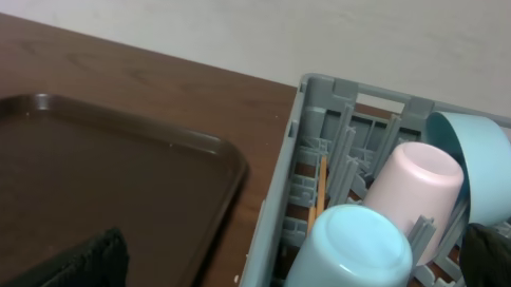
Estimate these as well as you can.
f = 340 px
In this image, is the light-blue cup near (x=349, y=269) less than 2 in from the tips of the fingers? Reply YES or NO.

NO

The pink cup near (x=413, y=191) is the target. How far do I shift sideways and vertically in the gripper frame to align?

The gripper should go 0.096 m right and 0.078 m down.

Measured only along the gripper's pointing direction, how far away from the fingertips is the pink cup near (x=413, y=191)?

Roughly 0.145 m ahead of the tips.

